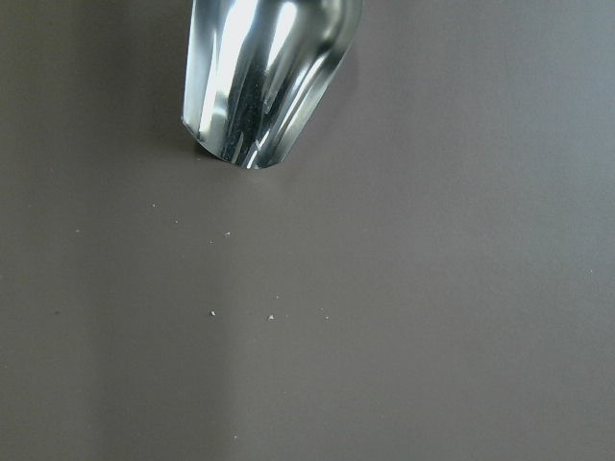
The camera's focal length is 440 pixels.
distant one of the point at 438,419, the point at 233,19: the point at 438,419
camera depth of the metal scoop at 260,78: 274 millimeters
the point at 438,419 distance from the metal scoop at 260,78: 258 millimeters
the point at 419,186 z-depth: 301 millimeters
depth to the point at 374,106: 299 millimeters
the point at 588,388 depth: 308 millimeters
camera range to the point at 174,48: 296 millimeters
